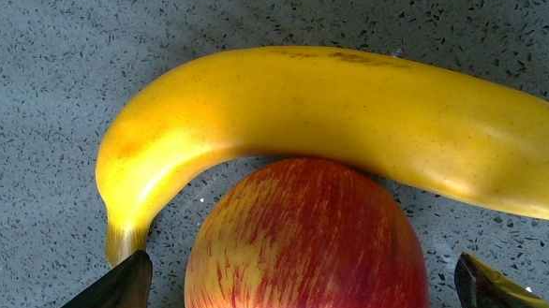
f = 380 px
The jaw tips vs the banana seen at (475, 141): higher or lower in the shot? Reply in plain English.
The jaw tips are lower in the shot.
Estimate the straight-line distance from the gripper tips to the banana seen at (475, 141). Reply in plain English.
Around 60 mm, I'd say.
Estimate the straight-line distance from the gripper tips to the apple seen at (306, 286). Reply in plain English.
Around 16 mm, I'd say.
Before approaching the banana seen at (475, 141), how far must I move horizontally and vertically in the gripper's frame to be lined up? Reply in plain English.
You'd move 50 mm to the right and 28 mm up.
